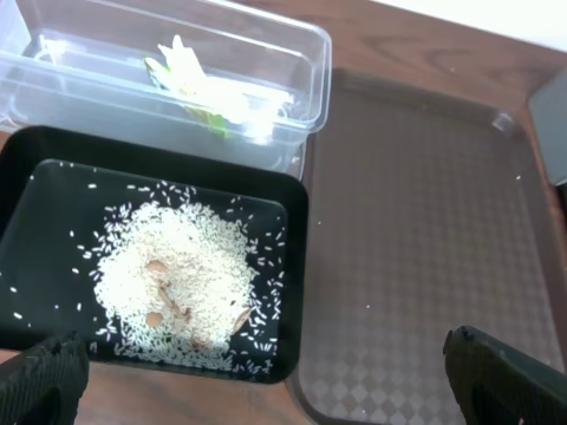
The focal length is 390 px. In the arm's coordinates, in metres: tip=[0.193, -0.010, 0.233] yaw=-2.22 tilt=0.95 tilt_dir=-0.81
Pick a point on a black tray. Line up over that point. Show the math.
Black tray: pixel (13, 252)
Where the gripper would land: (197, 392)
Gap right in the picture: about -0.164 m
Gap up in the picture: about 0.105 m
Picture right, in the arm's axes = (cos(yaw), sin(yaw)) = (cos(-2.22), sin(-2.22)) = (-0.605, -0.797)
Picture up, in the arm's axes = (-sin(yaw), cos(yaw)) = (0.797, -0.605)
Move = gap right * picture right + gap up * picture up = -0.164 * (-0.605, -0.797) + 0.105 * (0.797, -0.605) = (0.183, 0.067) m
Goal = tip + move = (0.193, -0.010) + (0.183, 0.067) = (0.376, 0.057) m
Distance to move = sqrt(0.183^2 + 0.067^2) = 0.195 m
Lined up before moving (within 0.02 m)? 0.195 >= 0.02, so no
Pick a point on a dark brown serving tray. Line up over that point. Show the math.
Dark brown serving tray: pixel (432, 247)
Where the gripper would land: (197, 392)
Gap right in the picture: about 0.236 m
Gap up in the picture: about 0.143 m
Picture right, in the arm's axes = (cos(yaw), sin(yaw)) = (cos(-2.22), sin(-2.22)) = (-0.605, -0.797)
Picture up, in the arm's axes = (-sin(yaw), cos(yaw)) = (0.797, -0.605)
Move = gap right * picture right + gap up * picture up = 0.236 * (-0.605, -0.797) + 0.143 * (0.797, -0.605) = (-0.029, -0.275) m
Goal = tip + move = (0.193, -0.010) + (-0.029, -0.275) = (0.164, -0.285) m
Distance to move = sqrt((-0.029)^2 + (-0.275)^2) = 0.277 m
Lined up before moving (within 0.02 m)? 0.277 >= 0.02, so no
